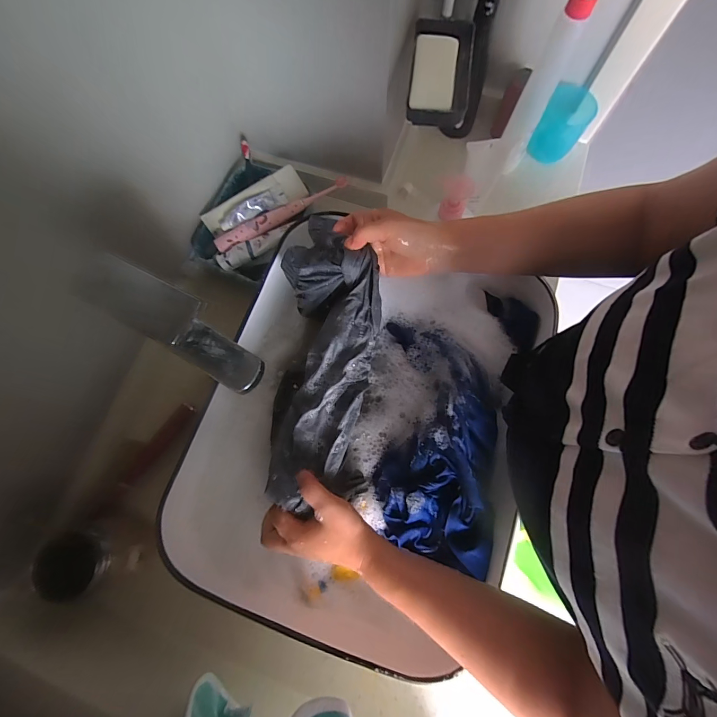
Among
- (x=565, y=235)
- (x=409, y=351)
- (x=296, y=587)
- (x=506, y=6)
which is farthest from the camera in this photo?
(x=506, y=6)

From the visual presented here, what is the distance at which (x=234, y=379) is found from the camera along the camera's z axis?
0.351 metres

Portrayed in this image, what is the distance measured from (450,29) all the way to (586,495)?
579 mm

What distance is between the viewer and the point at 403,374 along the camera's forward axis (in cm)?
50.8

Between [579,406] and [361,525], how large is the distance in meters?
0.235

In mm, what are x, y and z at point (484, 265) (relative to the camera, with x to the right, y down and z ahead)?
(141, -104, 398)

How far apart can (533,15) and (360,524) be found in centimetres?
82.2

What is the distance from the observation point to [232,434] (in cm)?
48.7

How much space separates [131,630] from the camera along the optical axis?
0.482m

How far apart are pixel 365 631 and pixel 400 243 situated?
44.0 cm

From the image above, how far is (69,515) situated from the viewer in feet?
1.615

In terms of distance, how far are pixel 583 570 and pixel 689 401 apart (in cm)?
11.5

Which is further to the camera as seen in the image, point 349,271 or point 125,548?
point 125,548

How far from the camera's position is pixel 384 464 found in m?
0.468

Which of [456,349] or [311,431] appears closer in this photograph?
[311,431]

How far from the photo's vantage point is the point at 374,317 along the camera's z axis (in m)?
0.401

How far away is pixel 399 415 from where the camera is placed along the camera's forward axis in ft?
1.589

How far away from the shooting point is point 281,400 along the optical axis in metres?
0.484

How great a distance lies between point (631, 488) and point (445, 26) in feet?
1.905

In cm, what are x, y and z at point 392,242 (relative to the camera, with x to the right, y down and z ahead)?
(3.7, -12.7, 38.9)

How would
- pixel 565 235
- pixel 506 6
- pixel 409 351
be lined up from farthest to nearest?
pixel 506 6, pixel 409 351, pixel 565 235

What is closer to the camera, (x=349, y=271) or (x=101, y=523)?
(x=349, y=271)

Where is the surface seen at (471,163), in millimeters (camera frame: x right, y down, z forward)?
(177, -305, 556)
